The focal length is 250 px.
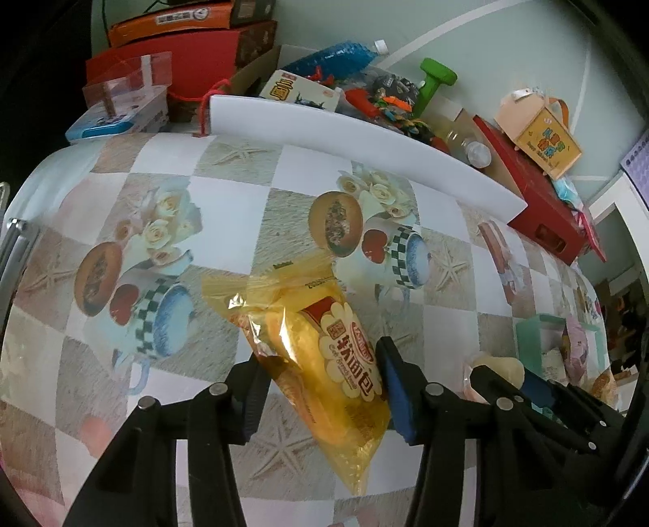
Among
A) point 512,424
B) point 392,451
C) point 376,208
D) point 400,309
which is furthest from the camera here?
point 376,208

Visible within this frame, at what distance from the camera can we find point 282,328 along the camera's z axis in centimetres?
8.4

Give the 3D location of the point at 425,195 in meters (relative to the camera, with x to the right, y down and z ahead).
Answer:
(0.096, -0.079, 0.213)

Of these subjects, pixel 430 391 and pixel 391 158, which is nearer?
pixel 430 391

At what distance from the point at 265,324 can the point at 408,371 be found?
56mm

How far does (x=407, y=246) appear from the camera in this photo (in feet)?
0.60

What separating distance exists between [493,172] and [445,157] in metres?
0.19

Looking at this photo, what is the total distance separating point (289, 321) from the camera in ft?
0.28

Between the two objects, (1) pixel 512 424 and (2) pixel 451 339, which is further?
(2) pixel 451 339

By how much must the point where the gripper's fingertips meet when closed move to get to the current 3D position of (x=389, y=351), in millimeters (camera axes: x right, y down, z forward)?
(28, -4, -31)

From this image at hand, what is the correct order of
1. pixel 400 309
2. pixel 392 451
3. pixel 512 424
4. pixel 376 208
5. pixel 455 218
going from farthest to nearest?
pixel 455 218, pixel 376 208, pixel 400 309, pixel 392 451, pixel 512 424

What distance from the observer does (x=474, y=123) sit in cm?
35.9

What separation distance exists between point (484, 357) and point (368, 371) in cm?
12.2

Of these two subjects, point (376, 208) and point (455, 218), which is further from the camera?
point (455, 218)

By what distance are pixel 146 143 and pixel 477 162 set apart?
16.01 inches

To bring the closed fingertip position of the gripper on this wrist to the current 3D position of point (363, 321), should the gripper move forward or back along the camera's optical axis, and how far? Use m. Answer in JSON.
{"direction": "forward", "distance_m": 0.023}

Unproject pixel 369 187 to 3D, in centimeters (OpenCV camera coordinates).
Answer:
(3.7, -7.5, 19.2)

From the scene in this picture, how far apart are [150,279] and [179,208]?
0.05 m

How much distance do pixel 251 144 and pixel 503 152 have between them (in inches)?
17.01

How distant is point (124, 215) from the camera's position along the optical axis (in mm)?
133

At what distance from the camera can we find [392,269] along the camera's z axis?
0.17 meters

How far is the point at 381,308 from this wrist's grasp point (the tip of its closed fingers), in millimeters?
51

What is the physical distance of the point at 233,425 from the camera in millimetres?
64

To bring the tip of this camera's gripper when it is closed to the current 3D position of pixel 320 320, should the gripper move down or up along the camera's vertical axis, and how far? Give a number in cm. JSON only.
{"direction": "up", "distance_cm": 2.0}

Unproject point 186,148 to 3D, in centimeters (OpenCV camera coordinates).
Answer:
(-11.2, -10.6, 16.0)

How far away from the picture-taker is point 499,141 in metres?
0.33

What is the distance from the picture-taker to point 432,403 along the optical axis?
0.07 meters
